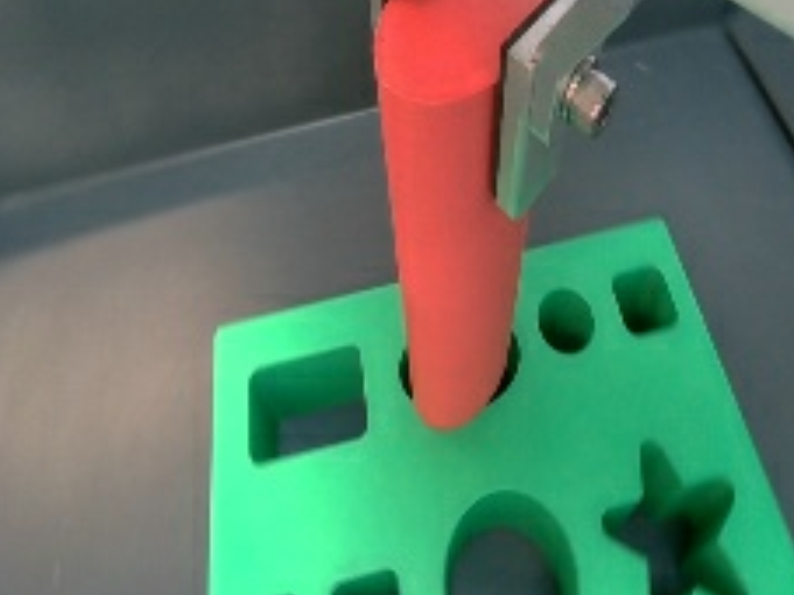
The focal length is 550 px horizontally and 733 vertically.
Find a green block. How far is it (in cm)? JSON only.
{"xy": [620, 414], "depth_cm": 24.0}
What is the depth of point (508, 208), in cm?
13.1
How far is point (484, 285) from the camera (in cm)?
16.1
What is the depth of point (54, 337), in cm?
32.2
